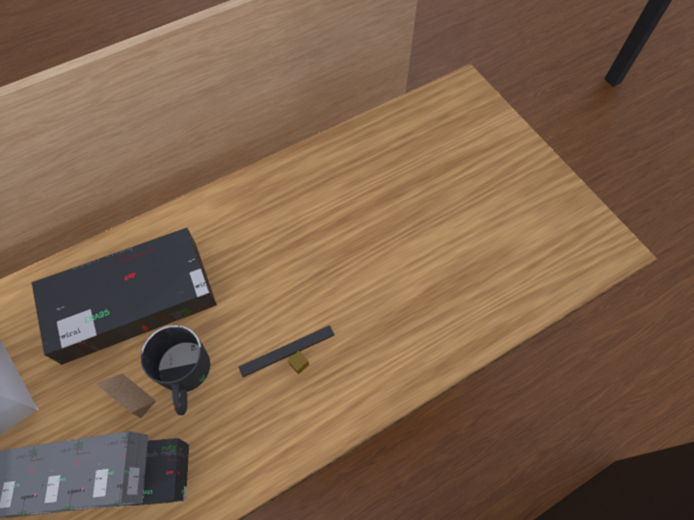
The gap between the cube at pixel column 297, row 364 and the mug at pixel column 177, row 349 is 117 mm.
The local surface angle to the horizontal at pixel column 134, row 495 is 71 deg.
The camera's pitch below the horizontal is 63 deg.
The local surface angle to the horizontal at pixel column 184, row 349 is 1 deg.
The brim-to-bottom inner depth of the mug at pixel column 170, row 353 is 64 mm.
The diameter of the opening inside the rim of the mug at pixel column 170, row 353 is 79 mm.
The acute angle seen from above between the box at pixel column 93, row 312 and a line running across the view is 23 deg.
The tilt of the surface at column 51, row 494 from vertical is 71 deg.
